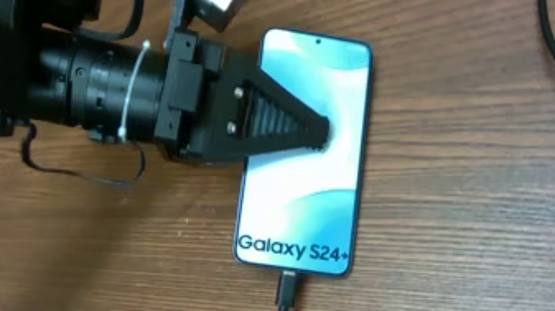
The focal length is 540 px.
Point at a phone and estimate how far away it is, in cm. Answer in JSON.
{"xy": [298, 201], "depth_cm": 34.8}
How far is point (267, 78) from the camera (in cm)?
31.7
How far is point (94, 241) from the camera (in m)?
0.442
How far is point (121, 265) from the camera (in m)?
0.424
